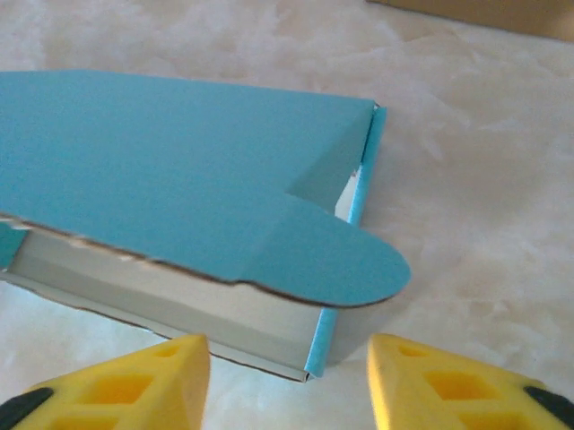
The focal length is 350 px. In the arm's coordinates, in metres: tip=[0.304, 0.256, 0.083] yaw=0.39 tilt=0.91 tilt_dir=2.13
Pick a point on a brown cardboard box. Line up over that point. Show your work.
Brown cardboard box: pixel (547, 18)
Going straight down, the gripper lands at: (319, 365)
Offset right in the image ~ 0.139 m
Offset up in the image ~ 0.180 m
Image right, in the arm's axes = (cos(yaw), sin(yaw)) = (cos(0.39), sin(0.39)) = (0.925, 0.380)
Image up, in the arm's axes = (-sin(yaw), cos(yaw)) = (-0.380, 0.925)
Move = offset right * image right + offset up * image up = 0.139 * (0.925, 0.380) + 0.180 * (-0.380, 0.925) = (0.060, 0.219) m
Goal = tip + move = (0.304, 0.256) + (0.060, 0.219) = (0.364, 0.475) m
Distance to move = sqrt(0.060**2 + 0.219**2) = 0.227 m
Already lined up (within 0.02 m)? 0.227 >= 0.02, so no
